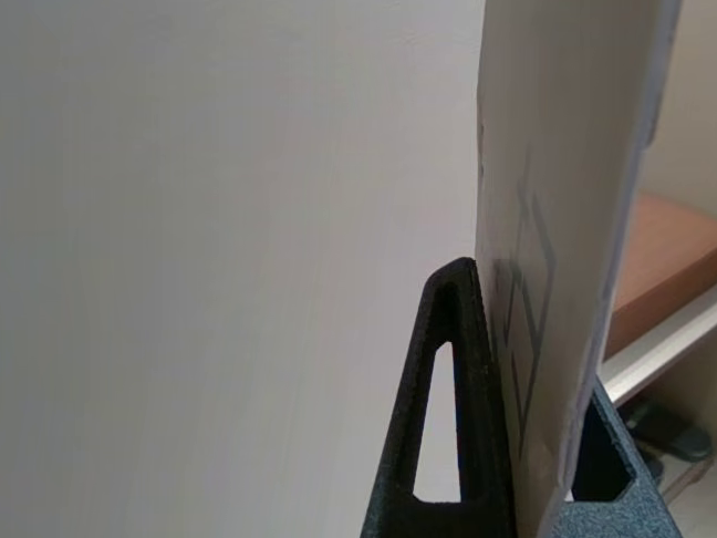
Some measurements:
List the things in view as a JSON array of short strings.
["gripper fingers", "thin pale panel", "plain light surface", "brown surface", "white edge", "dark objects at lower right"]

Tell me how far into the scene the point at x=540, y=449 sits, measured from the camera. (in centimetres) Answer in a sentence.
The camera sees the point at x=540, y=449 at a depth of 7.9 cm.

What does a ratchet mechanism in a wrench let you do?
Keep turning a fastener without repositioning the wrench

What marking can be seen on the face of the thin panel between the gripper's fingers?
It has grey straight lines on its pale surface, some of them slanted.

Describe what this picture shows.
A gripper with dark, open-framed fingers holds a thin pale panel upright in front of a plain light surface, with a brown surface and a white edge off to the right.

